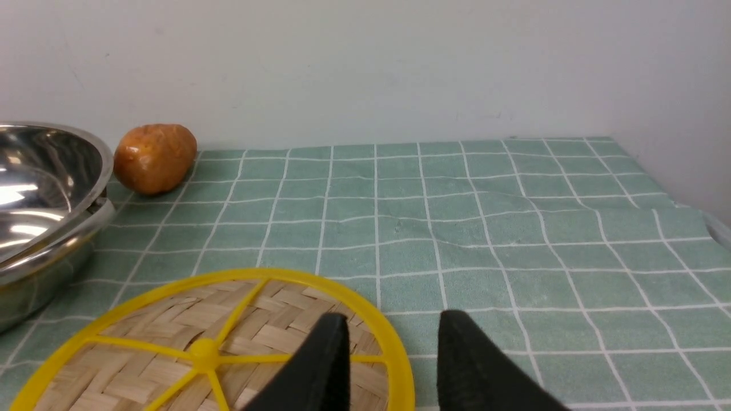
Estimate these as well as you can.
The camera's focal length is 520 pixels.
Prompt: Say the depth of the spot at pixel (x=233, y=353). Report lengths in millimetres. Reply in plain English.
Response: The estimated depth of the spot at pixel (x=233, y=353) from the camera is 293 millimetres.

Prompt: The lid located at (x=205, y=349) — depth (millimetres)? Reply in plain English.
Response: In camera coordinates, the lid located at (x=205, y=349) has a depth of 286 millimetres.

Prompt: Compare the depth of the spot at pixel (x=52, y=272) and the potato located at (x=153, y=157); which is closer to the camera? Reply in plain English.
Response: Out of the spot at pixel (x=52, y=272) and the potato located at (x=153, y=157), closest to the camera is the spot at pixel (x=52, y=272).

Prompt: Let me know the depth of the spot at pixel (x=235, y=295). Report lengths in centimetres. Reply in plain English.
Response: The spot at pixel (x=235, y=295) has a depth from the camera of 34.7 centimetres.

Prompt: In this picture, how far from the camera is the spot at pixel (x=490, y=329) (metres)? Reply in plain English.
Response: Relative to the camera, the spot at pixel (x=490, y=329) sits at a depth of 0.341 metres.

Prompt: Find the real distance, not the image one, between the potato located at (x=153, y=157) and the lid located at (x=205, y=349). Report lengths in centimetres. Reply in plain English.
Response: The Euclidean distance from the potato located at (x=153, y=157) to the lid located at (x=205, y=349) measures 25.0 centimetres.

